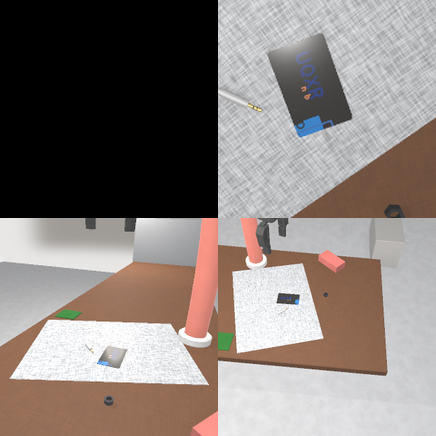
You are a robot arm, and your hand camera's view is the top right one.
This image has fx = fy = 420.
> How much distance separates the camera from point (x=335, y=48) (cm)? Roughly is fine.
38 cm
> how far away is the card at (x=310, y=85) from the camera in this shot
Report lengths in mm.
382 mm
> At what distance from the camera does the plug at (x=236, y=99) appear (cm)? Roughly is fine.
37 cm
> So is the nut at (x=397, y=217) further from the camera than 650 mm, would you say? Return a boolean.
false
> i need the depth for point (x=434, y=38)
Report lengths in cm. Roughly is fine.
39 cm
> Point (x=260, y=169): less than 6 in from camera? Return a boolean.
false
